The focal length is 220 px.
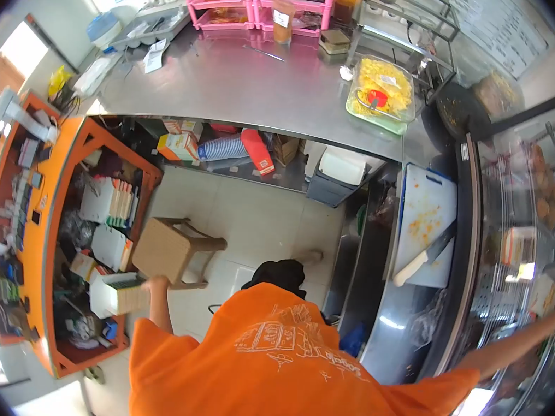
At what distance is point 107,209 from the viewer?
1030 mm

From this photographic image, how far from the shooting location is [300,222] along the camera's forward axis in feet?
4.66

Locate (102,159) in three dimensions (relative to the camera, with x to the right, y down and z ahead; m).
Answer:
(-1.086, -0.301, 0.994)

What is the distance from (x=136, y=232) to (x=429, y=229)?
5.368ft

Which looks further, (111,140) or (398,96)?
(111,140)

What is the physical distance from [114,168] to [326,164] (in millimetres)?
1294

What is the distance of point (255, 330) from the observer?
0.24 metres

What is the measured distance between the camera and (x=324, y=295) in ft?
4.04

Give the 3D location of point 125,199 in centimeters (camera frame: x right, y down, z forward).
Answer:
(-99.6, -5.5, 116.5)

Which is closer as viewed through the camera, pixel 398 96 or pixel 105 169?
pixel 398 96

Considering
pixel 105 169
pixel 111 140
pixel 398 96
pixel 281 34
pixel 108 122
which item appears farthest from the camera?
pixel 105 169

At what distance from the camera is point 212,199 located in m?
1.50

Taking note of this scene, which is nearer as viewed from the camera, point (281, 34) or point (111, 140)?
point (281, 34)

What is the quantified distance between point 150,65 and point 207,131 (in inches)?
31.27

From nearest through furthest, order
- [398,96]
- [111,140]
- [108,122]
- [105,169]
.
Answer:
[398,96] → [108,122] → [111,140] → [105,169]

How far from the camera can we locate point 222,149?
1.31 metres

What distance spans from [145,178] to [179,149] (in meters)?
0.35

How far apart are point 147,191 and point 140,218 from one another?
0.654ft

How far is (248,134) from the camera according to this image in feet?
3.73

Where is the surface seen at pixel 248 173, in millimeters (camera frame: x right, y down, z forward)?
(-190, -227, 1387)

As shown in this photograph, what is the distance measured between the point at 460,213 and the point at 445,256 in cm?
14.3

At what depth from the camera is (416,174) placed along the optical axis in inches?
22.24

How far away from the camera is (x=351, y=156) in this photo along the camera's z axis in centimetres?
84.0
